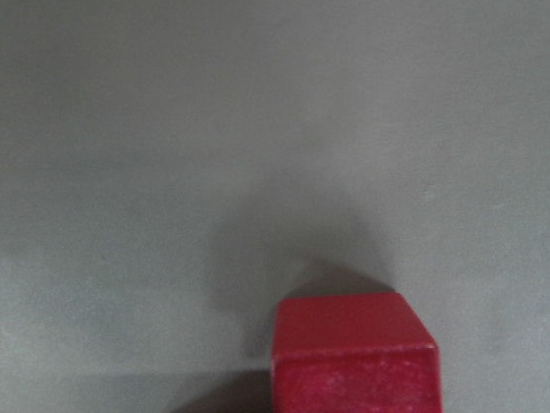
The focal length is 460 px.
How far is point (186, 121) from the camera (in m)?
0.17
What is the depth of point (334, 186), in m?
0.18
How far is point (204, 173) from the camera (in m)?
0.18
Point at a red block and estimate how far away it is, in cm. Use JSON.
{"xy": [352, 353], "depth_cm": 12.9}
